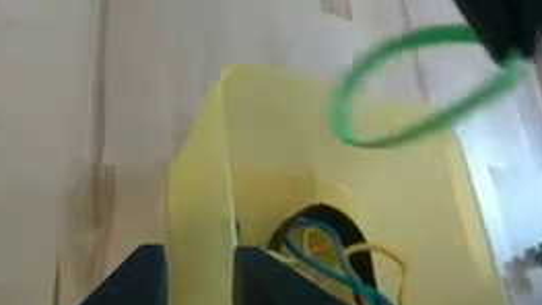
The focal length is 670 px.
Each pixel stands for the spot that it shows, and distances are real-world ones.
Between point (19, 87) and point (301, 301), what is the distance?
244mm

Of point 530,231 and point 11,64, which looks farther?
point 530,231

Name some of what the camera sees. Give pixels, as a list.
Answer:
- green rubber band (417,89)

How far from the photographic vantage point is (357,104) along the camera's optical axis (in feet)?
1.026

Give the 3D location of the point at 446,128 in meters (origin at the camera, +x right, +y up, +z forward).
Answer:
(0.080, 0.011, 0.332)

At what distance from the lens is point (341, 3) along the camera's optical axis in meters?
0.449

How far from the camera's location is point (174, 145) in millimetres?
324

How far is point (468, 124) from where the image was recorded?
0.453 meters

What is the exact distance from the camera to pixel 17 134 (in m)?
0.281

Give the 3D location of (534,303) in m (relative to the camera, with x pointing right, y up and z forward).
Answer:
(0.144, -0.084, 0.401)

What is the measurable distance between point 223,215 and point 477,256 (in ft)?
0.405

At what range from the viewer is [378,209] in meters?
0.348

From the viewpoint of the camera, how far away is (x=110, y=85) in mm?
321

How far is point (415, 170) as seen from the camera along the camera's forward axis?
1.102 feet

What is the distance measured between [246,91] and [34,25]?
0.114 meters

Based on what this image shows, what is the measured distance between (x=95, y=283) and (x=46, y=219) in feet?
0.112

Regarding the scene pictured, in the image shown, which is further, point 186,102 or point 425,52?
point 425,52

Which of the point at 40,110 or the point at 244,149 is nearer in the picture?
the point at 40,110
